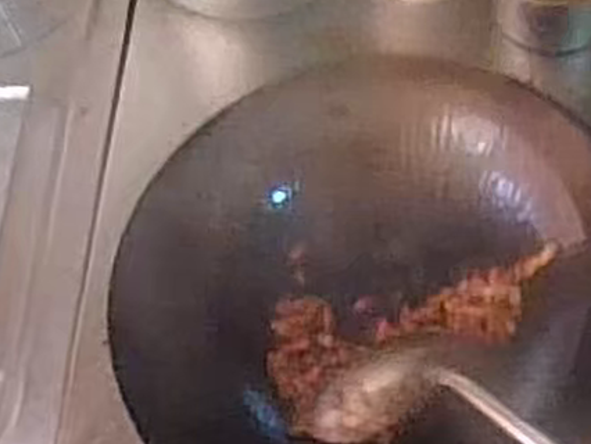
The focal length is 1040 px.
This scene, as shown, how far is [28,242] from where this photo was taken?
34.14 inches

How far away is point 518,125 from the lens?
0.755m

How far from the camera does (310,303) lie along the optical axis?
30.36 inches

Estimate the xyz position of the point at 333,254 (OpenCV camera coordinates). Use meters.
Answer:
(0.029, 0.024, 0.778)

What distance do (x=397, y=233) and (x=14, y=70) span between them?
35.7 cm

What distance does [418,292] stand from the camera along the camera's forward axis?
0.768 meters

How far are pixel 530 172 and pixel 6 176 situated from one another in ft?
1.367

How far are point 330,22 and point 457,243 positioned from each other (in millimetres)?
256

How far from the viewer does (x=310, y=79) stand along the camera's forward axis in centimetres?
78.4

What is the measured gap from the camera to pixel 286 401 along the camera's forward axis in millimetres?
736

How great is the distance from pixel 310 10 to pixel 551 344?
1.287 ft

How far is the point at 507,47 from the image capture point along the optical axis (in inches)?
33.92

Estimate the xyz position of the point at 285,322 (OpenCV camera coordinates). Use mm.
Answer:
(-6, 71, 762)

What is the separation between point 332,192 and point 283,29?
0.663ft

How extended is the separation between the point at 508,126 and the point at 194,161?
22.9cm

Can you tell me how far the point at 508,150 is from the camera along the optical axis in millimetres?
758

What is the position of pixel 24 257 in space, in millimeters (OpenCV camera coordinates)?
(-210, 26, 868)

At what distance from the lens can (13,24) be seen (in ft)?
2.917
